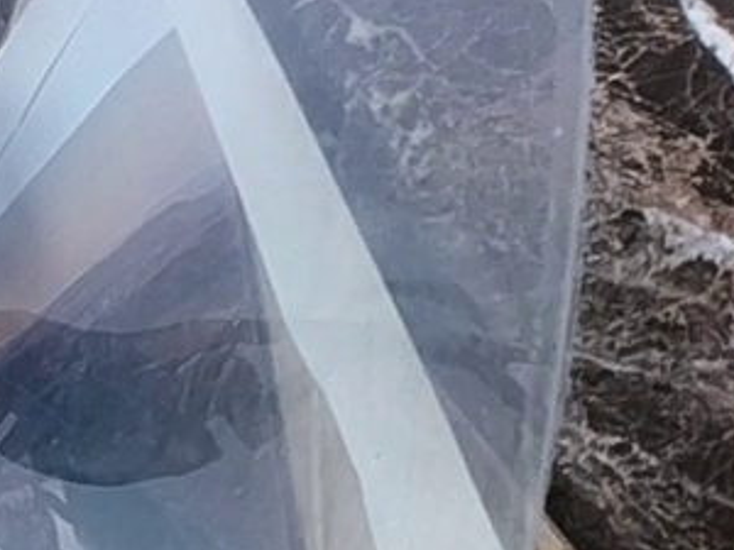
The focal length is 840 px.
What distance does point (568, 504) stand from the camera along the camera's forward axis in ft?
0.423

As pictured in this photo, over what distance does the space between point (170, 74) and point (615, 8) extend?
0.130 metres

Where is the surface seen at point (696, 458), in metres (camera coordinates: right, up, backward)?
(0.050, -0.026, -0.117)

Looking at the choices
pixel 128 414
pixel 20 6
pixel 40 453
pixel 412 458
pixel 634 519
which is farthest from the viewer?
pixel 20 6

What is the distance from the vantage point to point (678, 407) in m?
0.120

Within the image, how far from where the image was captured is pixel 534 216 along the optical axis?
0.143m

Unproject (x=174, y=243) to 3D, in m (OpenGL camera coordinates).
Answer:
(-0.048, 0.008, -0.207)

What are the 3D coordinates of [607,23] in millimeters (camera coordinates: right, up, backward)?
(43, 44, -139)

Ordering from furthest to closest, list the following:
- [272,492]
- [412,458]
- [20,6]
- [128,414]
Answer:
1. [20,6]
2. [128,414]
3. [272,492]
4. [412,458]

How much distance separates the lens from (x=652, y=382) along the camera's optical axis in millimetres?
124

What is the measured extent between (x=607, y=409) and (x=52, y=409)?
0.558 ft

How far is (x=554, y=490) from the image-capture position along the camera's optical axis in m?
0.132

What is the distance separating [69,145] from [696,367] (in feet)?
0.681

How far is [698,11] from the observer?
0.419 feet

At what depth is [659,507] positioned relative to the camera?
0.119 metres

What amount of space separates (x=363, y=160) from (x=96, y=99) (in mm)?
118

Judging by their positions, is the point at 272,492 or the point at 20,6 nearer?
the point at 272,492

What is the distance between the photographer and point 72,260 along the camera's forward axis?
0.791ft

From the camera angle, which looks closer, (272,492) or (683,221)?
(683,221)

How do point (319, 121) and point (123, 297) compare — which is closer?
point (319, 121)

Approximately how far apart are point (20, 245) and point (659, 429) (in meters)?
0.222

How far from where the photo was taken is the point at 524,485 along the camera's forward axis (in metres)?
0.132
